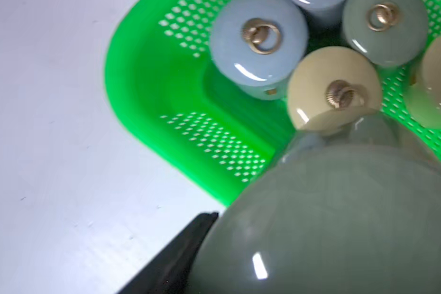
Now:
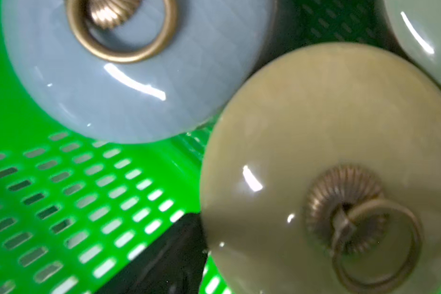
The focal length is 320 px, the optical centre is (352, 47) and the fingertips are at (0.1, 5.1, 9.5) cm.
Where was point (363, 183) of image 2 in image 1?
[342, 82]
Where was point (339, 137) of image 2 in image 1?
[336, 72]
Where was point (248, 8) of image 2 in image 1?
[300, 36]
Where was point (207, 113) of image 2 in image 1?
[289, 72]
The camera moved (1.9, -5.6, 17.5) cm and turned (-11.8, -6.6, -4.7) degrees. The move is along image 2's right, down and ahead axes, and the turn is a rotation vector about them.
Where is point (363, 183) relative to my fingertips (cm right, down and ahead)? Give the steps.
Same point in image 1: (342, 82)
Lens distortion: small
With the camera's turn undone = (342, 82) rotated by (11.8, 6.6, 4.7) degrees = (379, 16)
Disparity in y = 16 - 183 = -167 px
Pixels from centre = 16 - 47 = -31 px
Depth = (focal length * move down - pixels from centre * move ahead) / disparity = (320 * (-5.6) - (-31) * 17.5) / (-167) = (-1792 - (-542.5)) / (-167) = -1249.5 / (-167) = 7.5 cm
Right of the camera ~ 0.3 cm
Down from the camera ~ 3.0 cm
Offset = (right, down, depth) - fingertips = (0.3, 3.0, 7.5) - (0.1, 5.1, 9.5) = (0.2, -2.1, -2.0) cm
Is that point where the fingertips would close? no
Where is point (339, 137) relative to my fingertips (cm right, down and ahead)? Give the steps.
Same point in image 1: (336, 72)
Lens distortion: small
With the camera's turn undone = (336, 72) rotated by (11.8, 6.6, 4.7) degrees = (374, 6)
Disparity in y = 6 - 137 = -131 px
Pixels from centre = 6 - 47 = -41 px
Depth = (focal length * move down - pixels from centre * move ahead) / disparity = (320 * (-5.6) - (-41) * 17.5) / (-131) = (-1792 - (-717.5)) / (-131) = -1074.5 / (-131) = 8.2 cm
Right of the camera = (x - centre x) * depth / focal length = (339 - 352) * 8.2 / 320 = -0.3 cm
Down from the camera = (y - centre y) * depth / focal length = (137 - 47) * 8.2 / 320 = 2.3 cm
Offset = (right, down, depth) - fingertips = (-0.3, 2.3, 8.2) - (0.1, 5.1, 9.5) = (-0.4, -2.8, -1.3) cm
Is that point where the fingertips would close? no
